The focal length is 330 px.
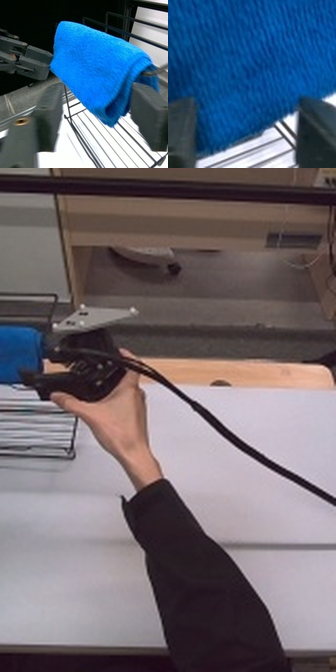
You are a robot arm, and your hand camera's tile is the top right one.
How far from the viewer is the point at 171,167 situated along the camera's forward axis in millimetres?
69

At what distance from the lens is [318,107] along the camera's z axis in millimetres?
95

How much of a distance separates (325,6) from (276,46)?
0.082 feet

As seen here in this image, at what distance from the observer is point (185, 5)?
112 mm

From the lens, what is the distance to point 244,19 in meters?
0.123

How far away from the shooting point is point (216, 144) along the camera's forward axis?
0.126m

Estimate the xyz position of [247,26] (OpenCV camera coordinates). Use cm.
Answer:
(-0.2, -2.1, 12.4)

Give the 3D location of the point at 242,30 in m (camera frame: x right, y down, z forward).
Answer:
(-0.004, -0.019, 0.123)

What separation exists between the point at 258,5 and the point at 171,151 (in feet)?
0.234

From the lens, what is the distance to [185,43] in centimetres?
11.4

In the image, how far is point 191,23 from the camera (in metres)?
0.114

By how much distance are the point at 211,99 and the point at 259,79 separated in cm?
2.1

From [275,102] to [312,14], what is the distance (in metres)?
0.037

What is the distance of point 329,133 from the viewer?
0.082 meters

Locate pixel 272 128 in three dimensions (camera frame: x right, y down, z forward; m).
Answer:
(0.023, 0.055, 0.412)

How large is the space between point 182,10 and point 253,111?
46 millimetres

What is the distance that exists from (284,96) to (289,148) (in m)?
0.280

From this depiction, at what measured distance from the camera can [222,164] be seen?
1.177 feet
